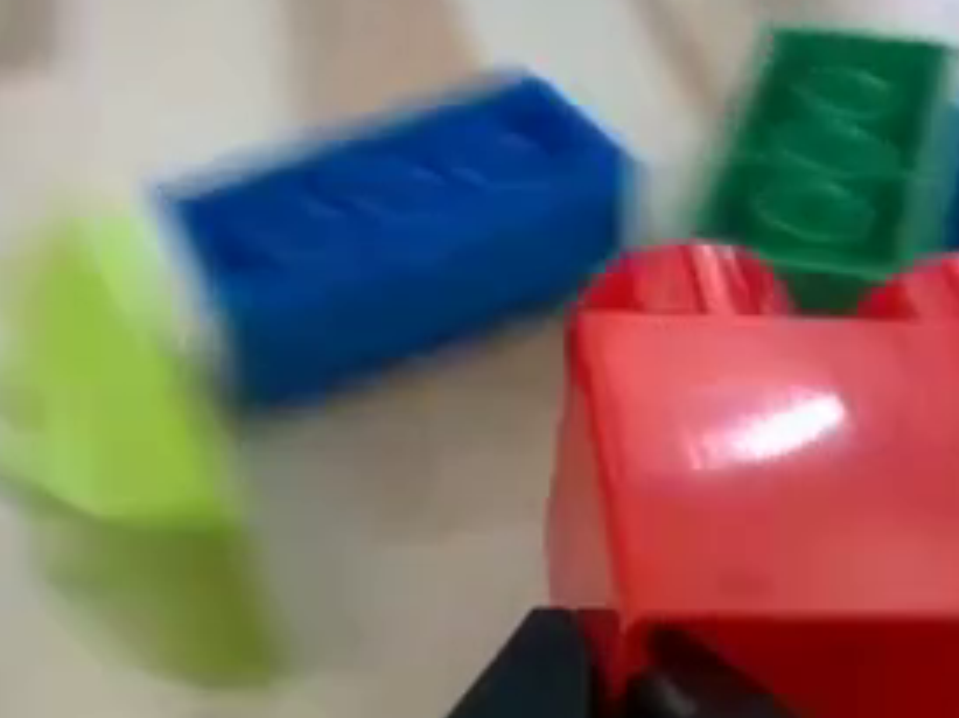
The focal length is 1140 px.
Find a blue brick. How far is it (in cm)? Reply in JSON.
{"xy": [435, 225], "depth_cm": 15.6}
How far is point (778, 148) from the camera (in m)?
0.17
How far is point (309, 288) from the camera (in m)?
0.15
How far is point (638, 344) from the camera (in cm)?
11.5
